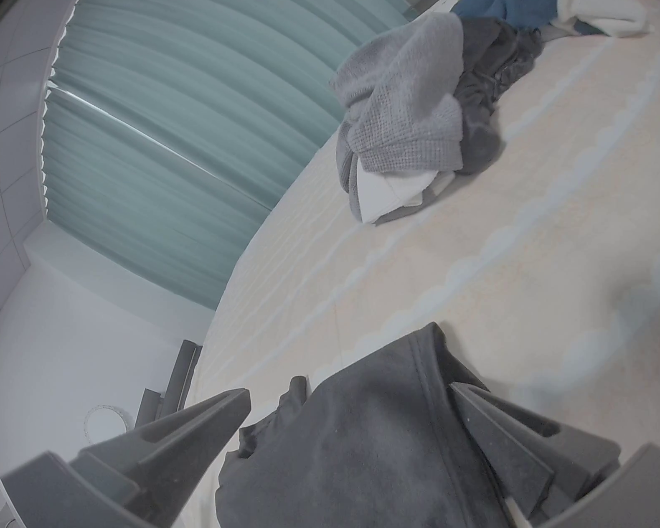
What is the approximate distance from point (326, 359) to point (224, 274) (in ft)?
7.011

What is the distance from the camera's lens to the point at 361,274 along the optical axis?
0.676 ft

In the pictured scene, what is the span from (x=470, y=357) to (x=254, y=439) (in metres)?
0.238

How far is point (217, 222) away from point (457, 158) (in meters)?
1.857

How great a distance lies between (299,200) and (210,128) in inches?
42.99

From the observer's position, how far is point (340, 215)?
32.8 cm

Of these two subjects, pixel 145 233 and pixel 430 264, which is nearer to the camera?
pixel 430 264

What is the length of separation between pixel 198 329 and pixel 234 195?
1.605 m

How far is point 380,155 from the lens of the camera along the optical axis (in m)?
0.155

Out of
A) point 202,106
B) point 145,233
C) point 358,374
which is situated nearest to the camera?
point 358,374

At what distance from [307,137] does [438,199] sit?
4.418ft

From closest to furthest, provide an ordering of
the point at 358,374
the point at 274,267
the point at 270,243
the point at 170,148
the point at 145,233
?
the point at 358,374 < the point at 274,267 < the point at 270,243 < the point at 170,148 < the point at 145,233

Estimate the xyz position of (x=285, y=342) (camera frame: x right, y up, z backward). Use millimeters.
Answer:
(-59, -101, -268)

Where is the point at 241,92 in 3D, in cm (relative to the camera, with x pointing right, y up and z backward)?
(-53.8, 102.7, -106.8)

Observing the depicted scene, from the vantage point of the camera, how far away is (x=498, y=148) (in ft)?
0.440

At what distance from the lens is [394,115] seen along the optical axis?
0.444ft

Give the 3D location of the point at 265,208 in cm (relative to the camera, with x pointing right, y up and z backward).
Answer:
(-49.1, 42.0, -160.1)

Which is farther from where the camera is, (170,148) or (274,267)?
(170,148)

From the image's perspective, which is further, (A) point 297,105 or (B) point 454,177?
(A) point 297,105

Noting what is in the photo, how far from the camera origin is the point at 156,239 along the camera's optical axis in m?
1.735

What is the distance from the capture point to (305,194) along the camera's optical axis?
0.653 metres

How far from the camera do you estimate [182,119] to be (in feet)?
3.700

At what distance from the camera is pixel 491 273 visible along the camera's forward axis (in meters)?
0.104
